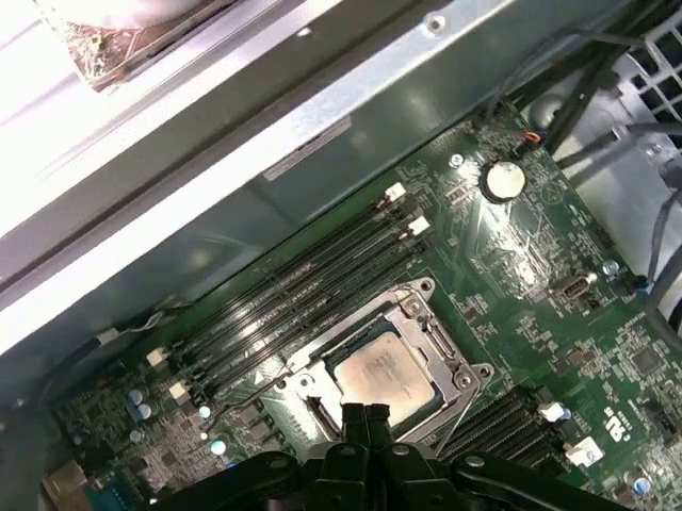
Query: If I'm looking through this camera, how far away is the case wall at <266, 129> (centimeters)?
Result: 8.1 cm
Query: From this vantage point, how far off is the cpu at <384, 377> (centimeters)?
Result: 21.9 cm
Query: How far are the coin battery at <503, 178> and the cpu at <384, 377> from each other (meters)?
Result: 0.122 m
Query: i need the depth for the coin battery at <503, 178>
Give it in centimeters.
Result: 22.2 cm
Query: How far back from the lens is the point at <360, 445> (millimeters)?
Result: 116 mm
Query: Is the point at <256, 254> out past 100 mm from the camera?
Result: Yes
